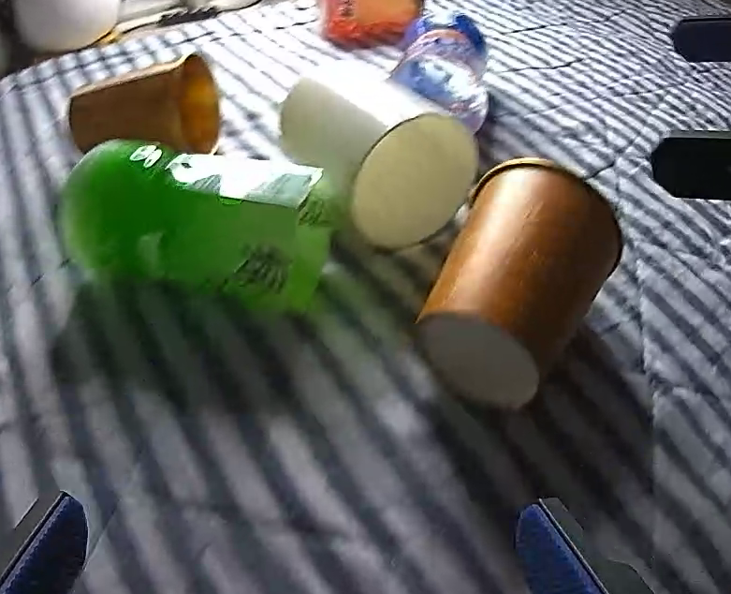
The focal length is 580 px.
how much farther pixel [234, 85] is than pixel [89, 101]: 4.8 in
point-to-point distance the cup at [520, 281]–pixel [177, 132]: 8.6 in
